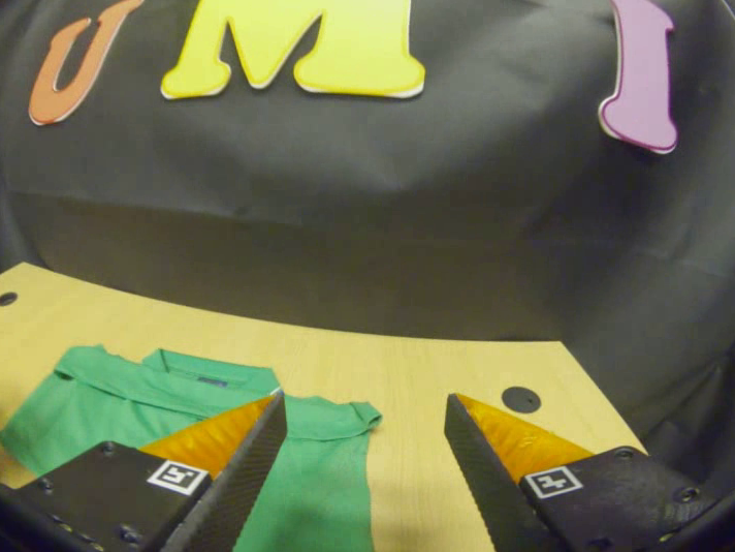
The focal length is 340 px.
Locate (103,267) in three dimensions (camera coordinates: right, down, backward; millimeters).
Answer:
(-437, -8, -418)

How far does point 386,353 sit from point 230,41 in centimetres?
51.3

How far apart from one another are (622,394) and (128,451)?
692 millimetres

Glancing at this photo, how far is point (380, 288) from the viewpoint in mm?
419

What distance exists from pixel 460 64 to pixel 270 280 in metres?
0.383

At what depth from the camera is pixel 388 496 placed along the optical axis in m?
0.226

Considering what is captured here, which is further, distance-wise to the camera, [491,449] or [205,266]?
[205,266]

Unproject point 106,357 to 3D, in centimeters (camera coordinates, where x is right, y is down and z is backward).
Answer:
(-32.1, 12.0, -30.2)

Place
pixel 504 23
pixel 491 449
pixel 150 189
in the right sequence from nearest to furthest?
pixel 491 449 → pixel 504 23 → pixel 150 189

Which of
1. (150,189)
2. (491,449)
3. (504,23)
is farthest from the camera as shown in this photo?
(150,189)

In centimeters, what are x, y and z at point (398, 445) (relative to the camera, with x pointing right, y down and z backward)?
(3.0, 19.0, -28.6)

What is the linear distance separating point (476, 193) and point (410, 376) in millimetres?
258

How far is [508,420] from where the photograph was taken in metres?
0.114

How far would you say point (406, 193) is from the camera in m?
0.351

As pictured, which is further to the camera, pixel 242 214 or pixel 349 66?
pixel 242 214

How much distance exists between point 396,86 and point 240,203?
238mm

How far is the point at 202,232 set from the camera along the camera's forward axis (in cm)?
38.5

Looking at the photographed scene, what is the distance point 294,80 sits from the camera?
0.311m

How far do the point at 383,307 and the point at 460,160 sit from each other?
231 mm

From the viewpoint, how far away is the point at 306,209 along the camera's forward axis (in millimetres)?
366

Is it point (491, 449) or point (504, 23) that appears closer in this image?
point (491, 449)

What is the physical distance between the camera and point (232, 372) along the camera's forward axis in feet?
1.151

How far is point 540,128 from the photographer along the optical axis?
11.95 inches
